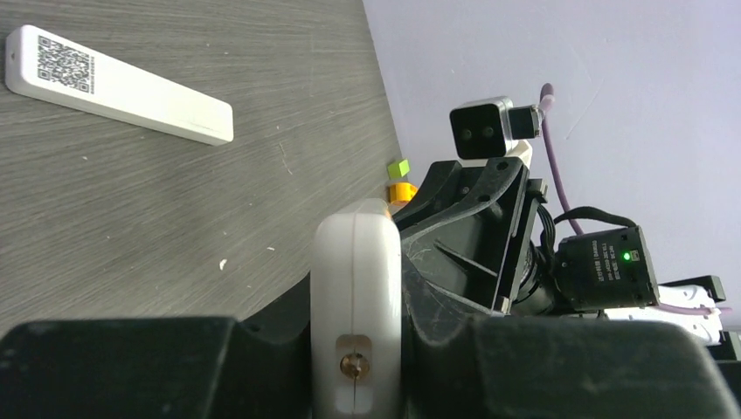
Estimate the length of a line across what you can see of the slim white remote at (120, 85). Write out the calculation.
Real size ~ 3.8 cm
Edge pixels: (108, 117), (128, 65)
Apparent size = sqrt((128 - 108)**2 + (117 - 65)**2) = 56 px
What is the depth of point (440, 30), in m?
0.70
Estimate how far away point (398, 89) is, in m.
0.76
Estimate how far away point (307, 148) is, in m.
0.47
